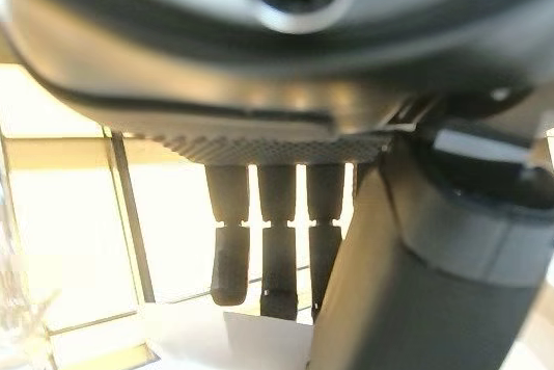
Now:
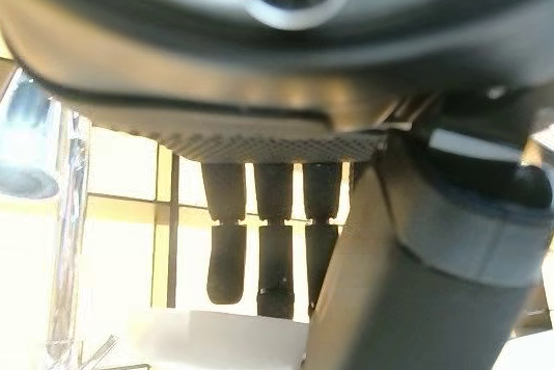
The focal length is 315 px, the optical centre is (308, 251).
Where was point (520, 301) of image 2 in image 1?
on the gripper
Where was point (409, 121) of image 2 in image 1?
on the gripper
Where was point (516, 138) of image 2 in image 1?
on the gripper
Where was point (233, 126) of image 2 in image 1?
on the gripper
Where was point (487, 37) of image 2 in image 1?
on the gripper
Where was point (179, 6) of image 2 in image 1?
on the gripper
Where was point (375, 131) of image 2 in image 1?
on the gripper
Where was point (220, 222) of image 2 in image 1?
on the gripper
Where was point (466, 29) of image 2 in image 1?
on the gripper
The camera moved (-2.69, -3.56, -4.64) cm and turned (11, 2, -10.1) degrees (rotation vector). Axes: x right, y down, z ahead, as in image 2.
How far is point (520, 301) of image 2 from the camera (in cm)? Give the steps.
In image 1: it moves with the camera, so can't triangulate
Estimated depth ≈ 5.5 cm
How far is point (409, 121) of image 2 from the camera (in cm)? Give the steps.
In image 1: it moves with the camera, so can't triangulate
Estimated depth ≈ 5.4 cm
